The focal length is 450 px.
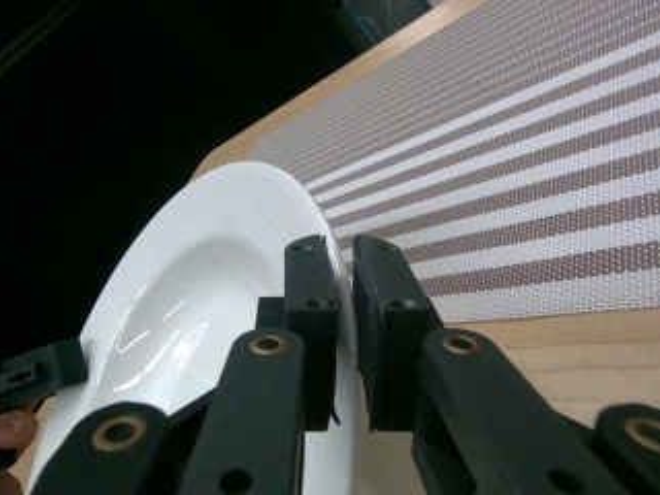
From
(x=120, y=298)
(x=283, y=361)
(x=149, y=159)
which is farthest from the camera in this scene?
(x=149, y=159)

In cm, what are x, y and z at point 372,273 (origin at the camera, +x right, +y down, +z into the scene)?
(0.8, 0.5, 9.0)

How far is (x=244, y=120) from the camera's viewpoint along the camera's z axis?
157.3cm

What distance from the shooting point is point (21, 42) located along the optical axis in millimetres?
1092

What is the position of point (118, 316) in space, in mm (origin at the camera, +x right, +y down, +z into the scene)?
(-109, 36, 225)

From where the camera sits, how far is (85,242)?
1.184 m

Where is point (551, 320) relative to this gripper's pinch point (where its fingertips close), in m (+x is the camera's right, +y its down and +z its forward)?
(0.078, 0.020, 0.055)

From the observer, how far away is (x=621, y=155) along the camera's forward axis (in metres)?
0.190

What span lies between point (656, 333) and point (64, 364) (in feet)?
0.801

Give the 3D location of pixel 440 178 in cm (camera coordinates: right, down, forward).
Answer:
(6.3, -4.0, 26.3)

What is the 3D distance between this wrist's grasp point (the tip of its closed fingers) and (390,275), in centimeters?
2.6

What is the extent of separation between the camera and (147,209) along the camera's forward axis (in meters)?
1.316

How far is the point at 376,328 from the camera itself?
0.080m

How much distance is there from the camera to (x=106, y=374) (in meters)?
0.218

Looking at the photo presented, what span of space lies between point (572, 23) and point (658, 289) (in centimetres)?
19.2

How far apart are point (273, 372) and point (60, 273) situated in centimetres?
128.1

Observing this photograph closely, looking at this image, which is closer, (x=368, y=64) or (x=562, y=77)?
(x=562, y=77)

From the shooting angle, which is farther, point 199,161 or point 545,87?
point 199,161

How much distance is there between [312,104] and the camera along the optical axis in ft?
1.697

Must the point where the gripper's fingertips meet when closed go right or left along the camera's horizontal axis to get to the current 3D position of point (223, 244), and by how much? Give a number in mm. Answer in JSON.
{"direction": "left", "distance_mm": 49}

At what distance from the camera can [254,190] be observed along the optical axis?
0.581 ft

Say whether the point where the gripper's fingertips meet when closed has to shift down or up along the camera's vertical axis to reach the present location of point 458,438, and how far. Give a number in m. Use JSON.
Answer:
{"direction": "down", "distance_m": 0.019}

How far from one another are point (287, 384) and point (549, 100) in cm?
23.7

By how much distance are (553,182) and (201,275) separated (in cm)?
16.6

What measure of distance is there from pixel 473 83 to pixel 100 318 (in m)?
0.272

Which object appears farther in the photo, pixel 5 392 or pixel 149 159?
pixel 149 159

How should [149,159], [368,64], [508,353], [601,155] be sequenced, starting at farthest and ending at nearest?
[149,159], [368,64], [601,155], [508,353]
